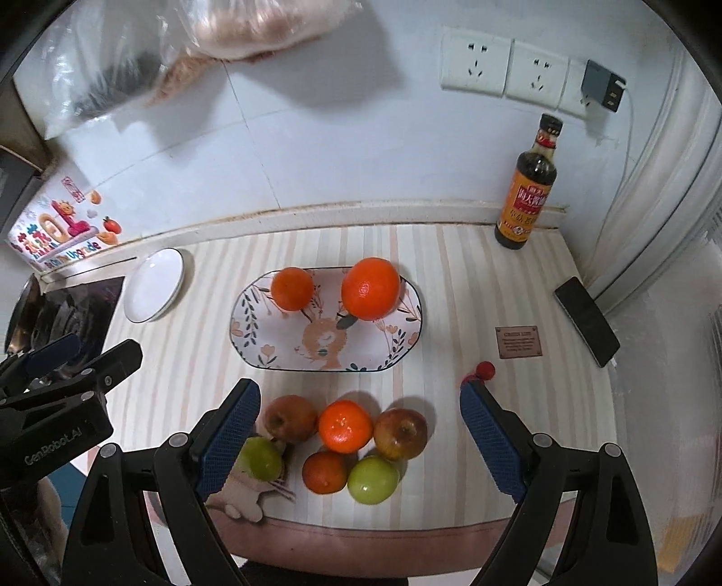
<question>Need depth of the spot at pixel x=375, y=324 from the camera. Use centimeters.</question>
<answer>The depth is 39.0 cm.</answer>
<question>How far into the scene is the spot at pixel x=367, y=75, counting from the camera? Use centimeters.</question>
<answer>25.5 cm or so.</answer>
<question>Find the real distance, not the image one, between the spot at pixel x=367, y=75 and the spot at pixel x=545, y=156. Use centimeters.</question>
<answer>~26.3 cm</answer>
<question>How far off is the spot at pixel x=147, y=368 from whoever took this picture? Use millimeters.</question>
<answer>The spot at pixel x=147, y=368 sits about 398 mm away.</answer>
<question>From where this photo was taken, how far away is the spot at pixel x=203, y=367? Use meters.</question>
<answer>Its depth is about 0.391 m.</answer>
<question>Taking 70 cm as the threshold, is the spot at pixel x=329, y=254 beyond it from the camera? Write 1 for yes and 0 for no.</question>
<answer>0</answer>
